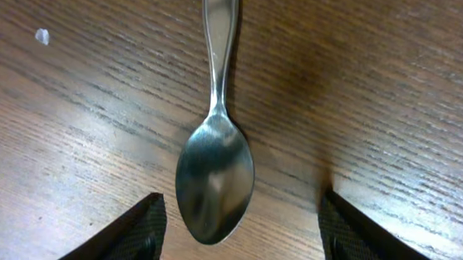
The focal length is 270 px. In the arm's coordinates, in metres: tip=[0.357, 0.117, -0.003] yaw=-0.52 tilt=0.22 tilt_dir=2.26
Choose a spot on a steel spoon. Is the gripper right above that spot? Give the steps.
Steel spoon: at (214, 175)
Spot straight below the gripper: (241, 206)
Error right in the picture ~ -0.009 m
Error up in the picture ~ 0.012 m
Picture right, in the arm's axes = (cos(yaw), sin(yaw)) = (cos(-0.52), sin(-0.52)) = (0.868, -0.497)
Picture up, in the arm's axes = (-sin(yaw), cos(yaw)) = (0.497, 0.868)
Move = error right * picture right + error up * picture up = -0.009 * (0.868, -0.497) + 0.012 * (0.497, 0.868) = (-0.002, 0.015) m
Goal = tip + move = (0.357, 0.117) + (-0.002, 0.015) = (0.355, 0.132) m
Length of the move = sqrt((-0.002)**2 + 0.015**2) = 0.015 m
Lined up (within 0.02 m)? 0.015 < 0.02, so yes
